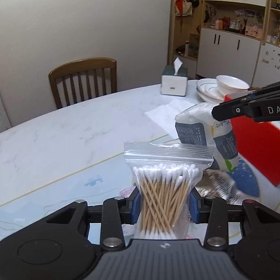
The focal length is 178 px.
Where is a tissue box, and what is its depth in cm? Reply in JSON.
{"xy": [174, 80], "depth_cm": 56.6}
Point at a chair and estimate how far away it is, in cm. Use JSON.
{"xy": [83, 66], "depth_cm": 96.0}
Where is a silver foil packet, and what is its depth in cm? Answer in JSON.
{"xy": [221, 183], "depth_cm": 28.1}
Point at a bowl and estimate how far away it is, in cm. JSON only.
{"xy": [213, 88], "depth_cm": 58.4}
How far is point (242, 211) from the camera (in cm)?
8.7
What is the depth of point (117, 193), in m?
0.291
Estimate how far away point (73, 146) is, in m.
0.373
